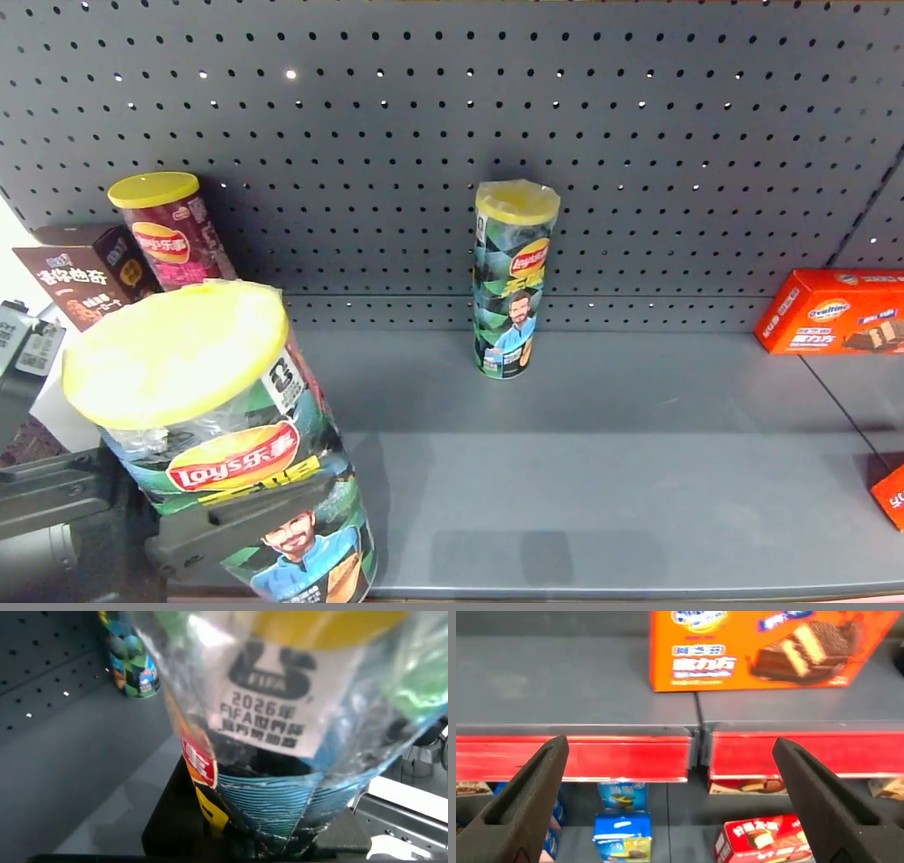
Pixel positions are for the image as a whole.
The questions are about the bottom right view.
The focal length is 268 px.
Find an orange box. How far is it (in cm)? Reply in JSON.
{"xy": [762, 647], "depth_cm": 20.6}
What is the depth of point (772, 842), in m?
0.461
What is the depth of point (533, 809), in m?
0.086
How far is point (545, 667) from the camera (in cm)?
26.0
